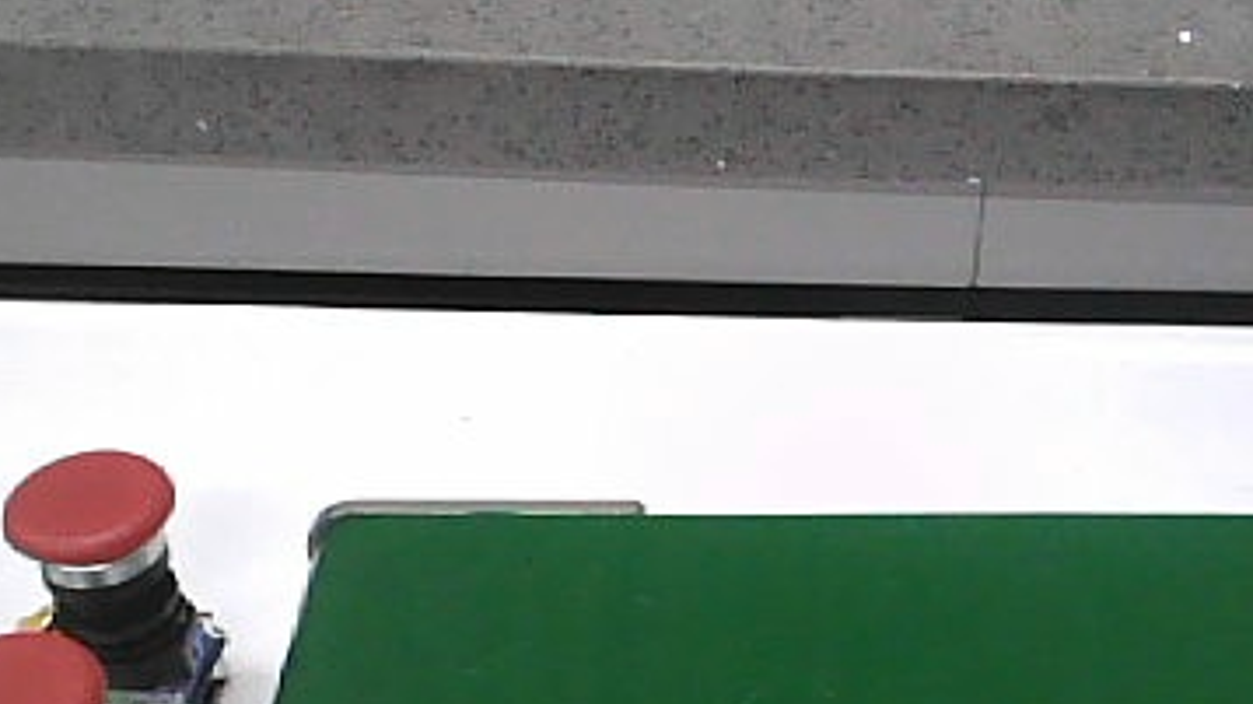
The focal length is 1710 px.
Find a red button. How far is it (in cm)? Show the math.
Location: (92, 506)
Edge pixels: (5, 509), (169, 509)
Size in pixels = 169 - 5 = 164 px
Real size ≈ 3.7 cm
Depth = focal length · real size / size in pixels = 1710 · 3.7 / 164 = 38.6 cm
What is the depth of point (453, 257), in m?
0.594
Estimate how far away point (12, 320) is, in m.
0.588
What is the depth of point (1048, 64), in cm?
54.9
